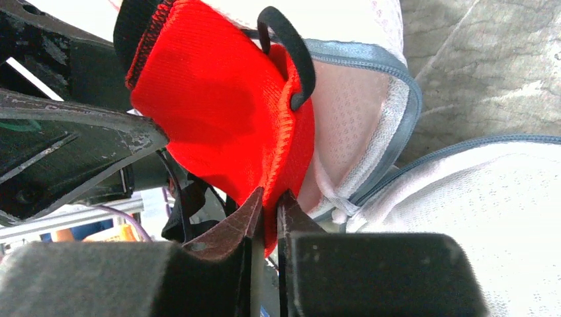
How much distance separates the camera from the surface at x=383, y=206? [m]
0.150
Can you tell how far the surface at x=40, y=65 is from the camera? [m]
0.154
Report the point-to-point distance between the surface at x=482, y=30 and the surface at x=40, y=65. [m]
0.215
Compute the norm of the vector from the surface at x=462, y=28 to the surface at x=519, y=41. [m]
0.022
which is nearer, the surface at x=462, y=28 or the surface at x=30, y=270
surface at x=30, y=270
